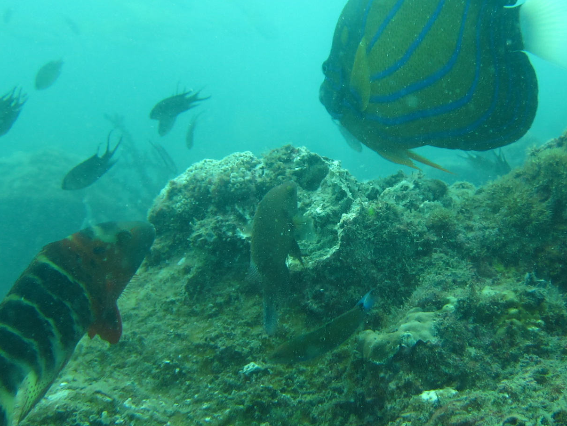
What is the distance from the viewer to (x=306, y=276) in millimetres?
2832

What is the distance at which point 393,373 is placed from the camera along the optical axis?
205 cm

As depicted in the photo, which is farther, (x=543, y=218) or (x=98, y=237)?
(x=543, y=218)

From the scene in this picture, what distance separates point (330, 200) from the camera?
3192 millimetres

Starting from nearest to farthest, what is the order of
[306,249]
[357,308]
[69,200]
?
[357,308]
[306,249]
[69,200]

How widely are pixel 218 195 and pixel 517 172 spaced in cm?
237

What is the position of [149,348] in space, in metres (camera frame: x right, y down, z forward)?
(-0.77, 0.83, 2.87)

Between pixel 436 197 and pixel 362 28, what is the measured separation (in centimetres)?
255

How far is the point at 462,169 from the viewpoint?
1283cm

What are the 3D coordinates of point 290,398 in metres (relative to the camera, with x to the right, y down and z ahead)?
(0.06, 1.00, 2.37)

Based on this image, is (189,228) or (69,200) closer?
(189,228)

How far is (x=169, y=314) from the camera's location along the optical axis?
310 centimetres

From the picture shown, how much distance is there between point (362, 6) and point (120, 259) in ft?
5.48

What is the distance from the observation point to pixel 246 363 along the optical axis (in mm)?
2613

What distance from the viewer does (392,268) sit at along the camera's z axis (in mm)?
2819

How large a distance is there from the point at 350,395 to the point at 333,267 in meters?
0.82

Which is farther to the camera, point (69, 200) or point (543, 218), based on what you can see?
point (69, 200)

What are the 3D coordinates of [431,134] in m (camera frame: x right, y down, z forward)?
(0.46, -0.24, 1.26)

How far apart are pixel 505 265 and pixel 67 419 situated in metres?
2.66

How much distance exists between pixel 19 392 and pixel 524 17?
3.37 metres

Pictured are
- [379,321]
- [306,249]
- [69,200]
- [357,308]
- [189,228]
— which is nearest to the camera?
[357,308]

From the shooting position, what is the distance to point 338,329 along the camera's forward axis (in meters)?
2.20

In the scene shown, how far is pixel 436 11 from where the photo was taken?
3.94 ft
